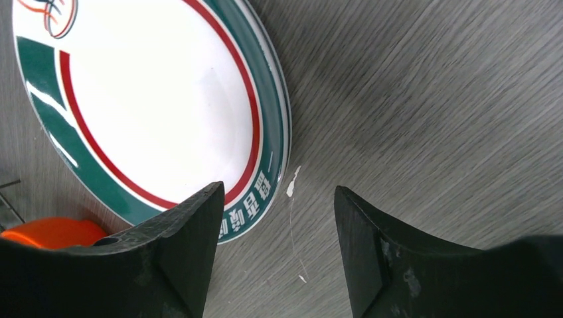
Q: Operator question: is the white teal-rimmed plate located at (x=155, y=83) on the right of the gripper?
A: No
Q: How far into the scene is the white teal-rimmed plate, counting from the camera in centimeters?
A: 19.3
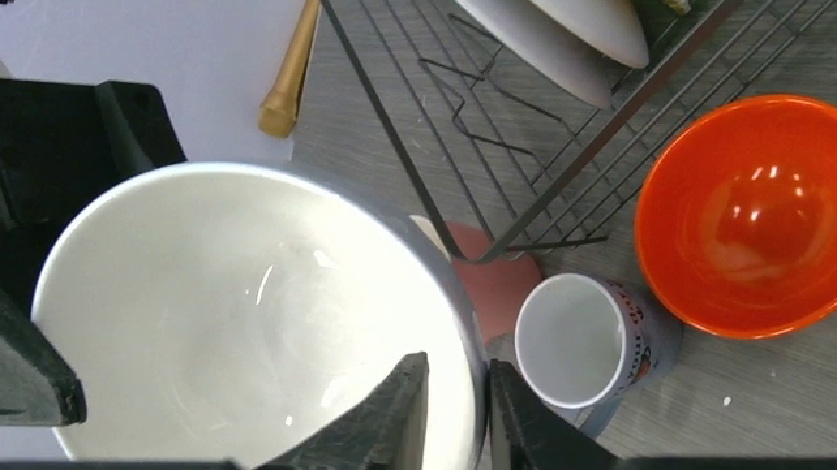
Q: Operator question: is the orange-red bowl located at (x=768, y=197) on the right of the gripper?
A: Yes
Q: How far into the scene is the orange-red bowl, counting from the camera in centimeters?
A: 27.8
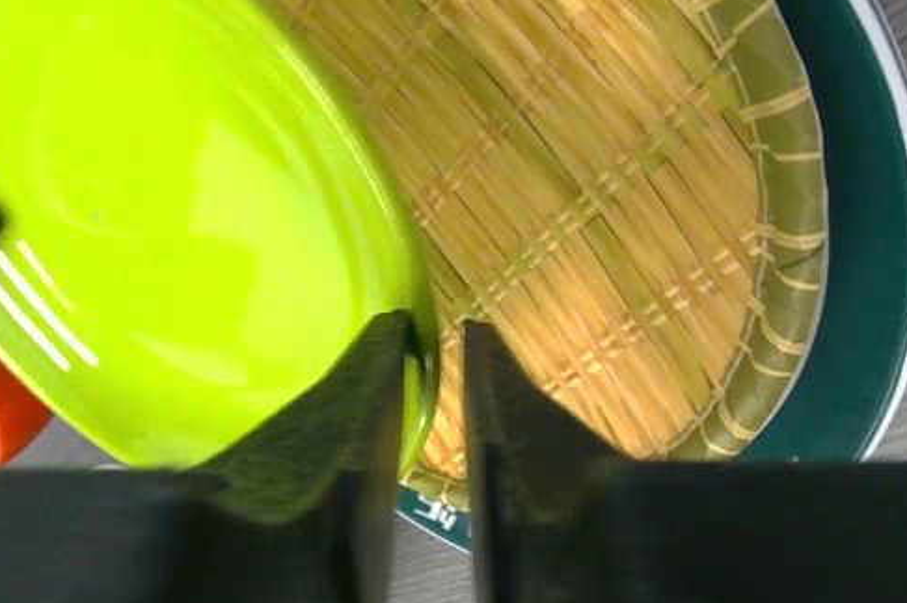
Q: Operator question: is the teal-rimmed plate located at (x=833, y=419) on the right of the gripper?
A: Yes
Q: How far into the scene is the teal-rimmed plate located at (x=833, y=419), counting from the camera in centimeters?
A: 15.4
